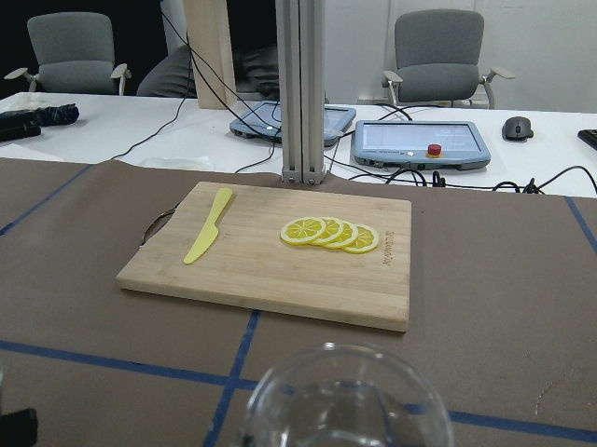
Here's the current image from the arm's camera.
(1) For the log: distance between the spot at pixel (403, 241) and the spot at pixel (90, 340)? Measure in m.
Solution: My estimate is 0.370 metres.
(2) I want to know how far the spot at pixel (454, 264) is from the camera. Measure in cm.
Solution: The camera is 52.6 centimetres from the spot at pixel (454, 264).
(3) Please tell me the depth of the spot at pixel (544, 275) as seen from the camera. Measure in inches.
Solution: The spot at pixel (544, 275) sits about 20.0 inches away.
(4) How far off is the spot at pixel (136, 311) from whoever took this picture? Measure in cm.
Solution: I'd say 47.4 centimetres.
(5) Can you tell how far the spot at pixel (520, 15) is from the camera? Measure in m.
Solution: Depth: 2.183 metres.
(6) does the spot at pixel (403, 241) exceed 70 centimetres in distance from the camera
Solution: No
